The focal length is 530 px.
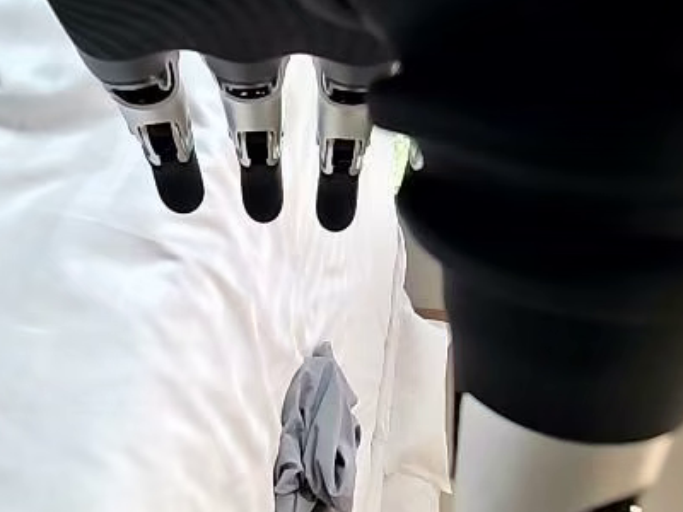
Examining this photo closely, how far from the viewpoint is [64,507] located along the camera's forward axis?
11.22 inches

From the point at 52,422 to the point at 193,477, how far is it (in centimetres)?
10.2

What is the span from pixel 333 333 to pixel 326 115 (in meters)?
0.71

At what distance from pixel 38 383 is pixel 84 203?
12.1 centimetres

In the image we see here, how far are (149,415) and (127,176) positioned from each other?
16.5cm

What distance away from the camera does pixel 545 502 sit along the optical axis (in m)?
0.07

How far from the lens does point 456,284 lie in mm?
66

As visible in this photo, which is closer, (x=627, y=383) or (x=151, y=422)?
(x=627, y=383)

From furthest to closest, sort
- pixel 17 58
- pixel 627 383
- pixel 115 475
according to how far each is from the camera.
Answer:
pixel 17 58, pixel 115 475, pixel 627 383

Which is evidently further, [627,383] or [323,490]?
[323,490]

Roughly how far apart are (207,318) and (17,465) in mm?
146

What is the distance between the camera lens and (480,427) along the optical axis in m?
0.07

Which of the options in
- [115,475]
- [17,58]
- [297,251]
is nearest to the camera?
[115,475]

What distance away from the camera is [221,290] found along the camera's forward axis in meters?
0.40

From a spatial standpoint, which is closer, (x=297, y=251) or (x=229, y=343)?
(x=229, y=343)

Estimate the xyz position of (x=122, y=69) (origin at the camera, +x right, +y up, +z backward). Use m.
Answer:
(-0.044, 0.037, -0.112)

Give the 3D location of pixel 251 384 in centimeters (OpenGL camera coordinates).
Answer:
(-7.6, -11.0, -43.9)

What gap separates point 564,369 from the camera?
0.06m

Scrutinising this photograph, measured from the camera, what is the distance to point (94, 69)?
111 millimetres

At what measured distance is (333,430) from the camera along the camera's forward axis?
2.067ft

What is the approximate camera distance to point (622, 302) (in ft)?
0.18

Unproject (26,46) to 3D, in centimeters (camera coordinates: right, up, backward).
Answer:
(-22.0, 14.5, -38.7)

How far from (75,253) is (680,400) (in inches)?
13.74
